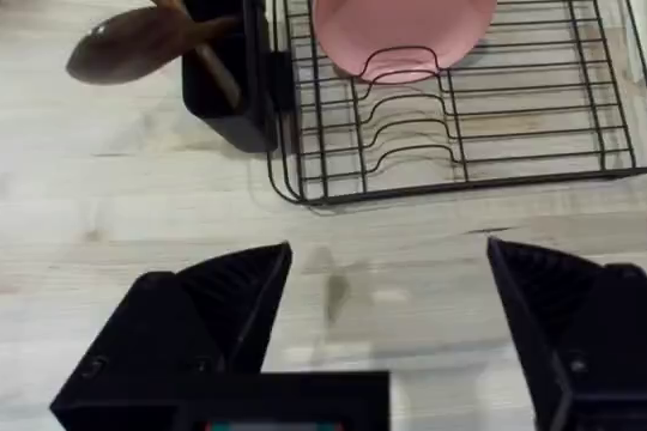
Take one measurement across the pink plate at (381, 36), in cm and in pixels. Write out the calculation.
Actual span ≈ 16.4 cm
Edges: (319, 41), (477, 41)
Span in the image = 477 - 319 = 158 px
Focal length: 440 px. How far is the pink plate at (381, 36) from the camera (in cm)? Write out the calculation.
Depth = focal length · actual span / span in the image = 440 · 16.4 / 158 = 45.7 cm
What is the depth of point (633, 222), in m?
0.49
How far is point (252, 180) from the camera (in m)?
0.46
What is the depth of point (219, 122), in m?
0.35
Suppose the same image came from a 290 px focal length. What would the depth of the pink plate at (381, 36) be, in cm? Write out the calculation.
Depth = focal length · actual span / span in the image = 290 · 16.4 / 158 = 30.1 cm
